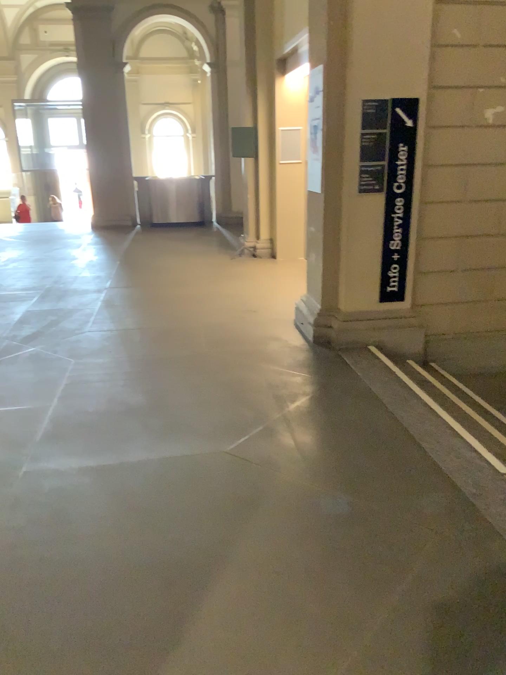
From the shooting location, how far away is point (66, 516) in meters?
2.45

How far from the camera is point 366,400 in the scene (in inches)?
138

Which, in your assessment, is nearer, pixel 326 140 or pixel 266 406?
pixel 266 406

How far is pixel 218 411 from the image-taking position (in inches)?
134

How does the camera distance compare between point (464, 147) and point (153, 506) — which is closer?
point (153, 506)

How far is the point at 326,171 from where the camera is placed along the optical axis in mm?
4371

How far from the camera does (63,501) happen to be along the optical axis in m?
2.56

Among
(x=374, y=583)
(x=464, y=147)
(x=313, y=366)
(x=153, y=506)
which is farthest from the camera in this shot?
(x=464, y=147)

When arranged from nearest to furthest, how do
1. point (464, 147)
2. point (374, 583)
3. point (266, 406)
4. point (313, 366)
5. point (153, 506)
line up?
point (374, 583), point (153, 506), point (266, 406), point (313, 366), point (464, 147)

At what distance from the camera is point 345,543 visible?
7.37 feet

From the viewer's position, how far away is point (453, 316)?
15.6 feet

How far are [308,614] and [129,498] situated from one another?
102 cm

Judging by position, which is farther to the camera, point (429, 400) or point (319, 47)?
point (319, 47)

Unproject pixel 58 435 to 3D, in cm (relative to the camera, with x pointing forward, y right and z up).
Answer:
(315, -109, -59)

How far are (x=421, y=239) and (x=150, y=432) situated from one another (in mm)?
2704

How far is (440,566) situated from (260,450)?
109 centimetres

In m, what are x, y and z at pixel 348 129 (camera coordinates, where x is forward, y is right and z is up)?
(4.03, 0.69, 1.44)

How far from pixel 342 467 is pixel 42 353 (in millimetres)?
2711

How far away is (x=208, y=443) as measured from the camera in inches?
120

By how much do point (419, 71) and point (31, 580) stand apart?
12.8 ft

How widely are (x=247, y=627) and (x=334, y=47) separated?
3.70 m

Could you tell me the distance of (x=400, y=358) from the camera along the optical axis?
434 centimetres

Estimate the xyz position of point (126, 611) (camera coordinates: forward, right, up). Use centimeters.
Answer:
(193, -43, -97)
